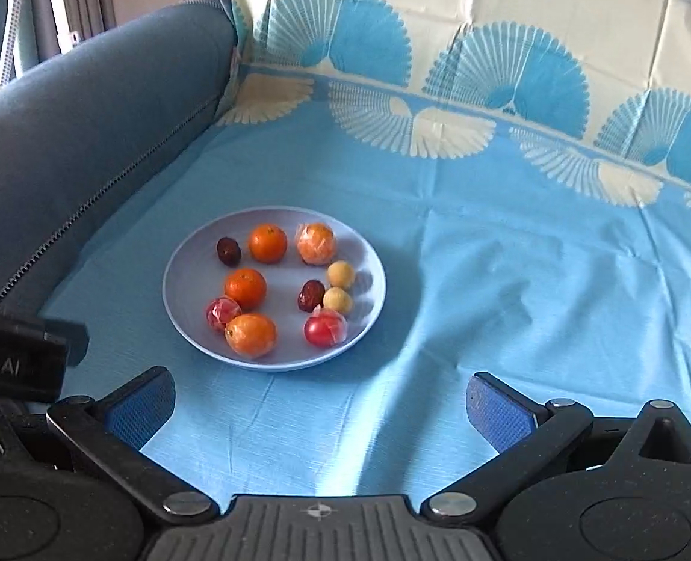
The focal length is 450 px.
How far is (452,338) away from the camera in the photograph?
36.6 cm

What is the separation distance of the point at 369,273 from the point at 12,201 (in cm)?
32.7

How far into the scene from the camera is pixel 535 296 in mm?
411

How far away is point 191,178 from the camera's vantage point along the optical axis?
19.48 inches

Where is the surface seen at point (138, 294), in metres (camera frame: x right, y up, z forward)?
(-0.181, -0.014, 0.368)

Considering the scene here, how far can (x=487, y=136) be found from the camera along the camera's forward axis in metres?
0.617

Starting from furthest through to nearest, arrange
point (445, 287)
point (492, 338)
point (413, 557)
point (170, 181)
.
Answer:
point (170, 181)
point (445, 287)
point (492, 338)
point (413, 557)

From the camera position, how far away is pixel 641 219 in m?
0.514

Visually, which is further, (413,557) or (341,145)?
(341,145)

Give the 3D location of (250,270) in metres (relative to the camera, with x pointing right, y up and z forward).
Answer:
(-0.079, 0.008, 0.372)

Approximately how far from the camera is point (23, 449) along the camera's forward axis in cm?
6.2

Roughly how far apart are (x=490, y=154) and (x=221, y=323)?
443 millimetres

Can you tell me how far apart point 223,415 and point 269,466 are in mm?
52

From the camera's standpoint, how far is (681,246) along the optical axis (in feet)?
1.568

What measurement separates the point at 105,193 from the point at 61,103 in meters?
0.111

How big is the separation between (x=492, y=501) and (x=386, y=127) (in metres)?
0.612

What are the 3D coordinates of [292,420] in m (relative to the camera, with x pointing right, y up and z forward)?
(-0.037, -0.101, 0.311)

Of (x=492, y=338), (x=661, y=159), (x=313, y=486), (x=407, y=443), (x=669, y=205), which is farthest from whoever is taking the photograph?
(x=661, y=159)

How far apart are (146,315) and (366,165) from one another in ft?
1.072

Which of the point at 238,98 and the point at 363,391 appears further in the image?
the point at 238,98

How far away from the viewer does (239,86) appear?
0.654 m

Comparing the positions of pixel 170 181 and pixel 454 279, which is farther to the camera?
pixel 170 181

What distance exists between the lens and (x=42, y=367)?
0.114 m
